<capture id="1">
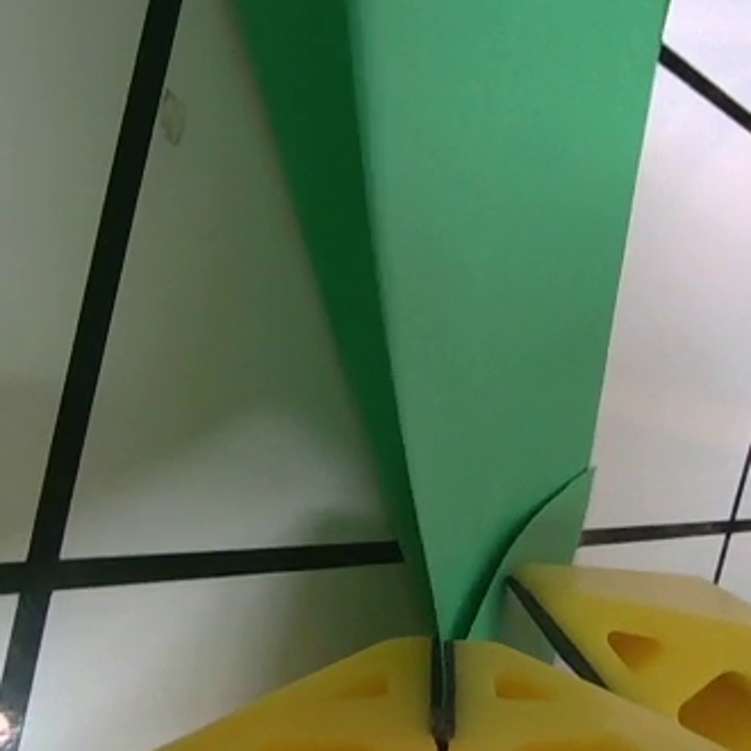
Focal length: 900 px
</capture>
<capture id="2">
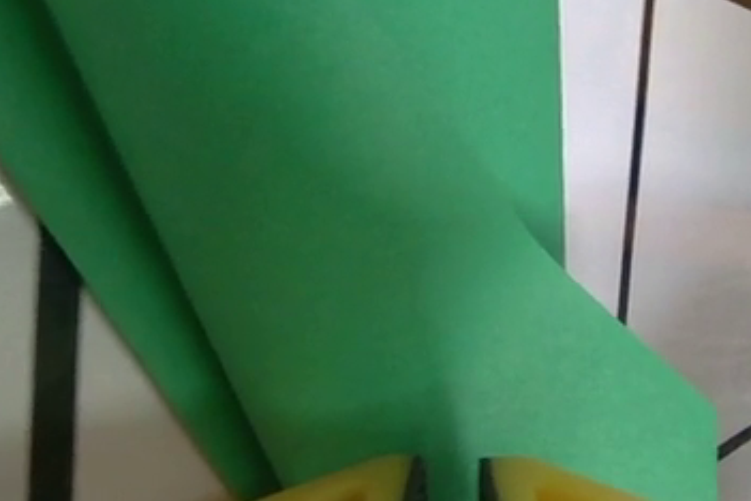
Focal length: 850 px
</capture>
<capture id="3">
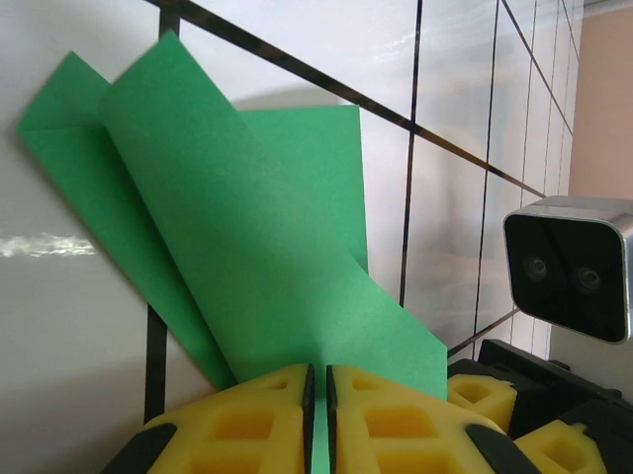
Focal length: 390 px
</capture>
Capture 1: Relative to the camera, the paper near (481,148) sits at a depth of 130 millimeters.
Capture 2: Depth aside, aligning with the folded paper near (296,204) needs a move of 14 millimeters to the left and 38 millimeters up.
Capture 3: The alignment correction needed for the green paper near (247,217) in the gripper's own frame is 14 millimeters to the left and 44 millimeters up.
